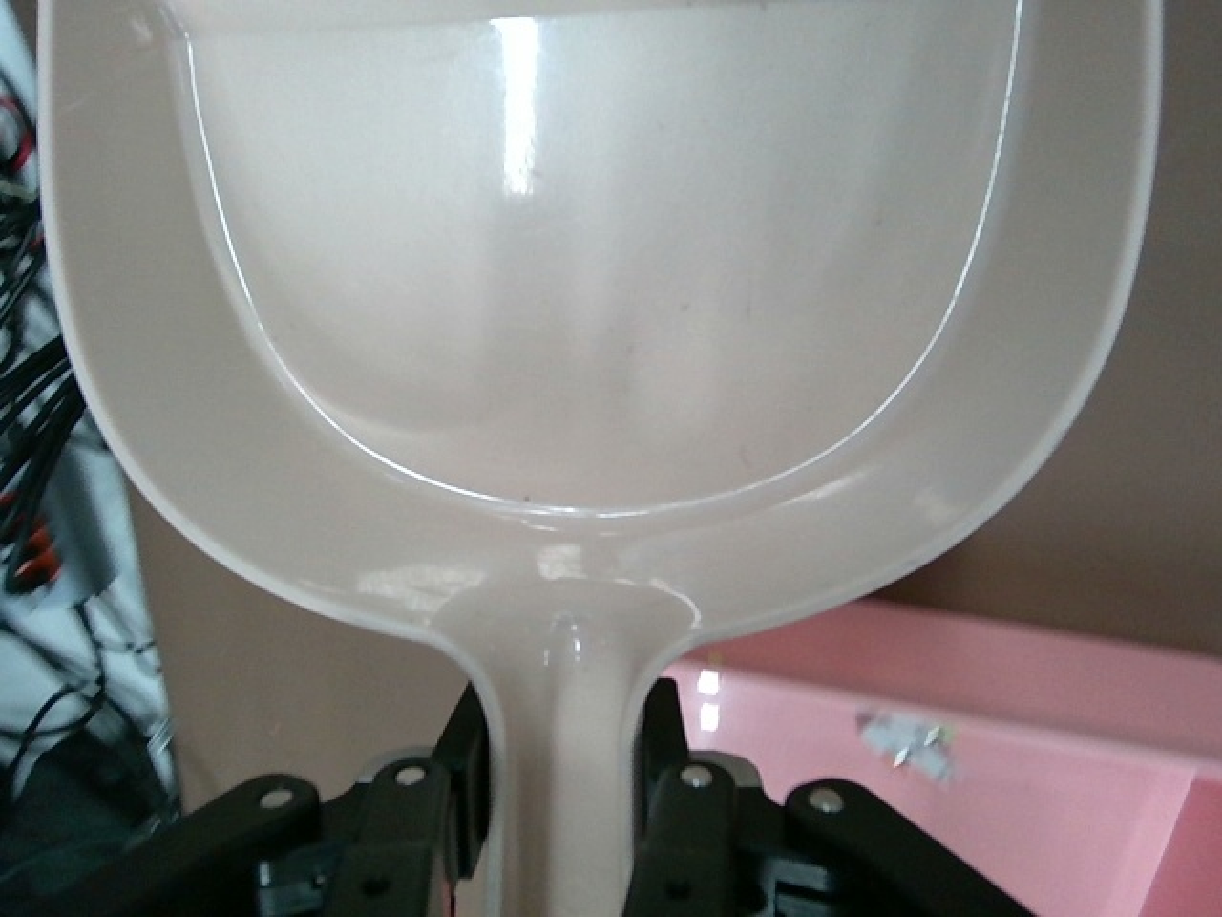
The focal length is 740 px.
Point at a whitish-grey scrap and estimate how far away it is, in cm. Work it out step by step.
Position in the image: (907, 742)
Edge pixels: (858, 725), (950, 756)
Span in the image = √((950 - 858)² + (756 - 725)²) = 97 px
True span ≈ 4.9 cm
Depth = focal length · true span / span in the image = 740 · 4.9 / 97 = 37.4 cm
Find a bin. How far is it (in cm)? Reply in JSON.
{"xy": [1072, 803], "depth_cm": 37.4}
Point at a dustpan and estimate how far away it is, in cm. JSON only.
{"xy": [590, 270], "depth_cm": 19.3}
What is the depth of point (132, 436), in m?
0.150
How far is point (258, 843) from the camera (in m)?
0.101
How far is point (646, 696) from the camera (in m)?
0.146
